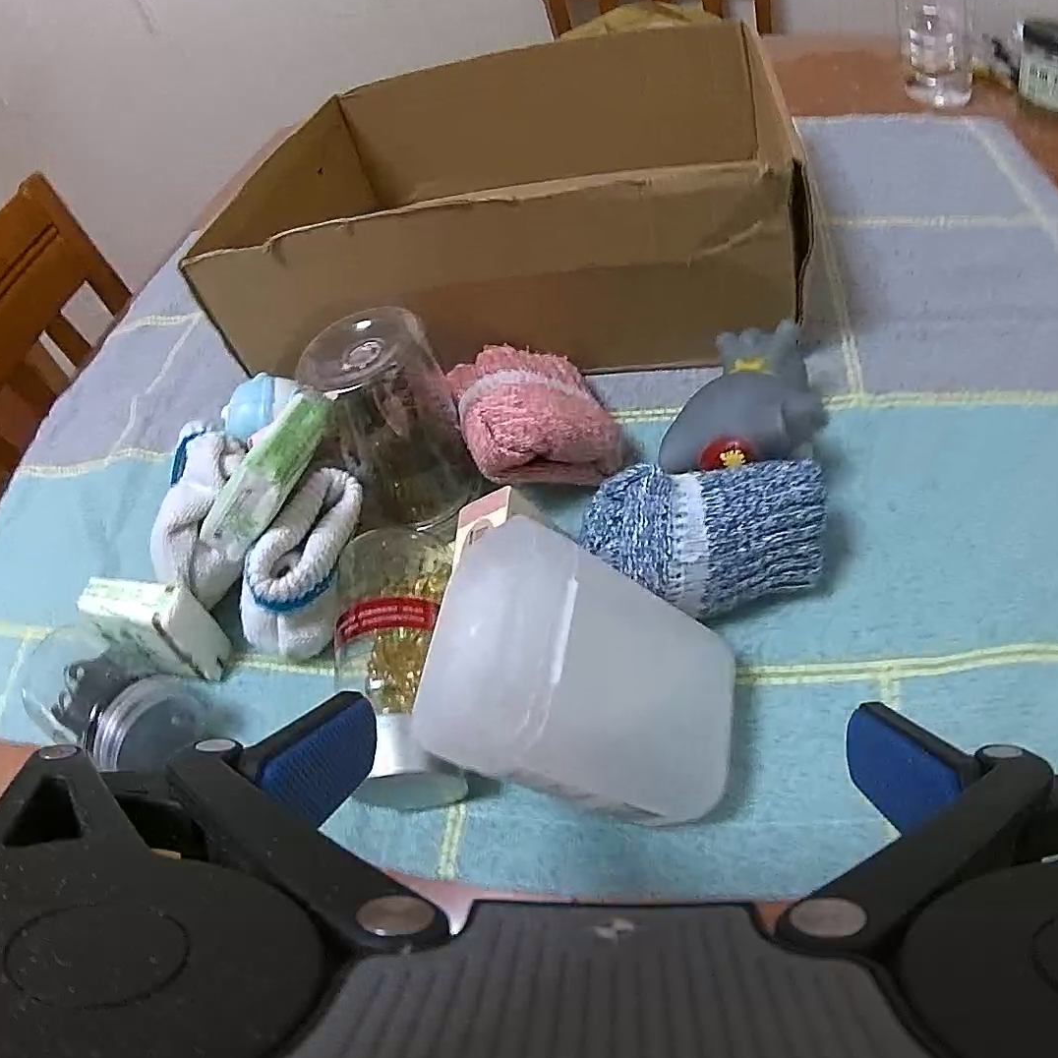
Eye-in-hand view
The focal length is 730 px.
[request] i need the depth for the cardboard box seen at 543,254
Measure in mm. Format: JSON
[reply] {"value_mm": 282}
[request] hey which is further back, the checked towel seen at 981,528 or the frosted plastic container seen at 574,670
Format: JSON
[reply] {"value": "checked towel"}
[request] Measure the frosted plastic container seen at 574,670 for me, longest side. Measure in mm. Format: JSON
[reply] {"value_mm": 91}
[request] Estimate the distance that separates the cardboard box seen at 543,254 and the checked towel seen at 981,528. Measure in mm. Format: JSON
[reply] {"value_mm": 206}
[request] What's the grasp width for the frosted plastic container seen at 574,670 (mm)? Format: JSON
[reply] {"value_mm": 61}
